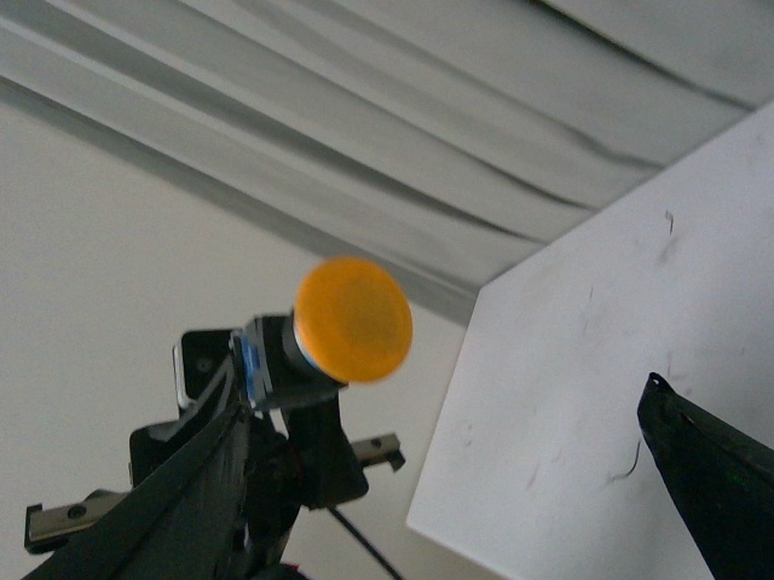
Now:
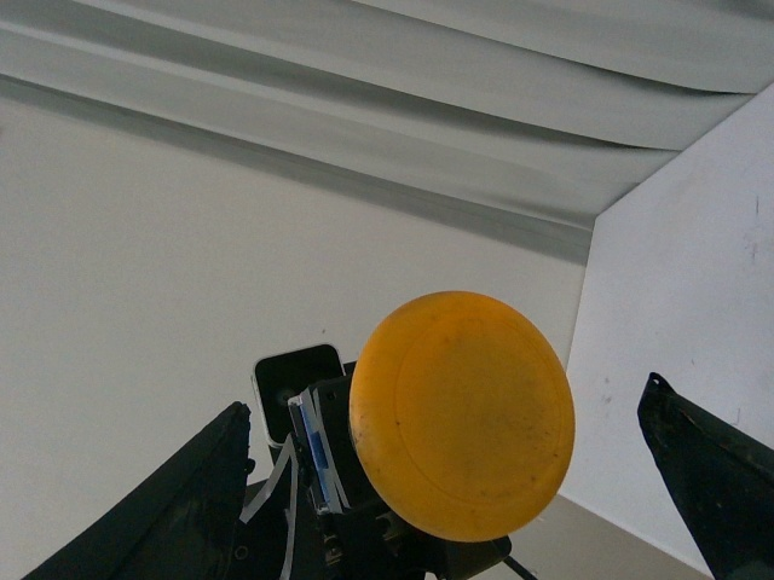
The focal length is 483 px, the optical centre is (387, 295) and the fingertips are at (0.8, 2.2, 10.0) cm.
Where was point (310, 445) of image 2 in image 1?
[245, 361]
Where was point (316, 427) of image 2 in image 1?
[255, 344]
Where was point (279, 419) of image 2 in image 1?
[196, 382]
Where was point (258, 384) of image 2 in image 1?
[182, 353]
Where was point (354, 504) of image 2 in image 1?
[276, 388]
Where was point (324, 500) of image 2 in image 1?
[247, 398]
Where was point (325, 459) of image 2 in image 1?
[259, 363]
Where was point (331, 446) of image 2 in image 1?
[267, 352]
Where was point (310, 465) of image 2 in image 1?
[242, 375]
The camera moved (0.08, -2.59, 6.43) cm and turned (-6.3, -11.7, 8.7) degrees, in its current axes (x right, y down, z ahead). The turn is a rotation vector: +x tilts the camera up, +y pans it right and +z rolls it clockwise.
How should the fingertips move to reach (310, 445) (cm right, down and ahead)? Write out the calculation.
Same point in image 1: (245, 361)
Lens distortion: small
Without the rotation = (245, 361) rotated by (6.3, 11.7, -8.7) degrees = (355, 319)
Parallax in y = 319 - 445 = -126 px
Pixels from centre = 319 - 295 = 24 px
Depth = (focal length · move down - pixels from centre · move ahead) / parallax = (483 · (-2.59) - 24 · 6.43) / (-126) = (-1250.97 - 154.32) / (-126) = -1405.29 / (-126) = 11.2 cm
Right of the camera = (x - centre x) · depth / focal length = (310 - 387) · 11.2 / 483 = -1.8 cm
Down from the camera = (y - centre y) · depth / focal length = (445 - 295) · 11.2 / 483 = 3.5 cm
From the fingertips = (right, down, depth) - fingertips = (-1.8, 3.5, 11.2) - (0.8, 2.2, 10.0) = (-2.6, 1.3, 1.2) cm
Between the fingers? maybe
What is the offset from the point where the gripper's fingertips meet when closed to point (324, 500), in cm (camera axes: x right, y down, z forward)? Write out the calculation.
Same point in image 1: (247, 398)
Lens distortion: small
Without the rotation = (247, 398) rotated by (6.3, 11.7, -8.7) degrees = (363, 353)
Parallax in y = 353 - 500 = -147 px
Pixels from centre = 353 - 295 = 58 px
Depth = (focal length · move down - pixels from centre · move ahead) / parallax = (483 · (-2.59) - 58 · 6.43) / (-147) = (-1250.97 - 372.94) / (-147) = -1623.91 / (-147) = 11.0 cm
Right of the camera = (x - centre x) · depth / focal length = (324 - 387) · 11.0 / 483 = -1.4 cm
Down from the camera = (y - centre y) · depth / focal length = (500 - 295) · 11.0 / 483 = 4.7 cm
From the fingertips = (right, down, depth) - fingertips = (-1.4, 4.7, 11.0) - (0.8, 2.2, 10.0) = (-2.2, 2.5, 1.0) cm
Between the fingers? no
